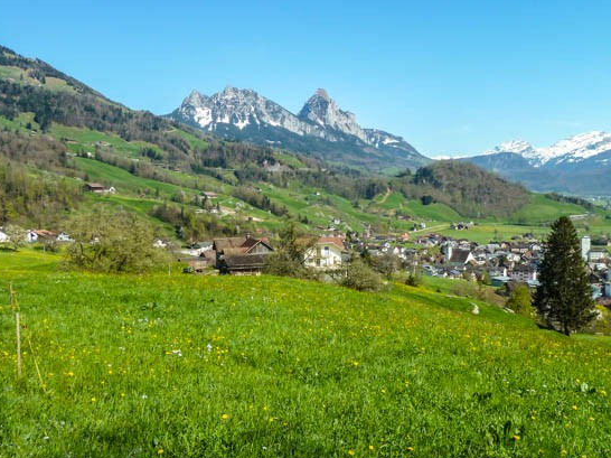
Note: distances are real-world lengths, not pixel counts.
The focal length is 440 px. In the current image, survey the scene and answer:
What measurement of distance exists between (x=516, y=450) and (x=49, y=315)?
47.7 ft

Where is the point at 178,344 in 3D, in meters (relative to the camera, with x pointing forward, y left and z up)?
(12.12, 3.42, -3.13)

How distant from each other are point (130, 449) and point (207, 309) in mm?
11336

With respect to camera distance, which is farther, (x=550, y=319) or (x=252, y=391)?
(x=550, y=319)

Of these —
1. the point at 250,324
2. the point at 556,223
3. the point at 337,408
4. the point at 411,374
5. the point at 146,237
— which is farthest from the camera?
the point at 556,223

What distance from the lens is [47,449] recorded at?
18.7 feet

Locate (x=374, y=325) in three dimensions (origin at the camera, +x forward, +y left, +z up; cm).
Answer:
(1645, -258, -361)

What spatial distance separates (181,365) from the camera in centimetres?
1018

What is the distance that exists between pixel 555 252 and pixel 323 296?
53915 mm

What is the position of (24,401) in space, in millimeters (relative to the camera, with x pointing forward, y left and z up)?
(7313, 4518, -2779)

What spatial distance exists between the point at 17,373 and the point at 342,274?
5992 cm

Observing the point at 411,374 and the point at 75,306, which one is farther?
the point at 75,306

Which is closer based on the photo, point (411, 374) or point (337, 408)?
point (337, 408)

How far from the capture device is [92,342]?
1202cm

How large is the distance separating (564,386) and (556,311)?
6348 centimetres

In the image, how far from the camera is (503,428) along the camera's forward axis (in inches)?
286

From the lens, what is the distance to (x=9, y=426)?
6.31m

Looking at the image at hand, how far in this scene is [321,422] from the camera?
7.19m

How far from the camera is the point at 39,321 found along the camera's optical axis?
14060mm

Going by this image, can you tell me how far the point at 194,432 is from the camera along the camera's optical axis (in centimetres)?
658

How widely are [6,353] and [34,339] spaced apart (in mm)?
1603

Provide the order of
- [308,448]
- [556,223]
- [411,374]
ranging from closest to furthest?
[308,448]
[411,374]
[556,223]

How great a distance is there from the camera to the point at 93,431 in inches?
252
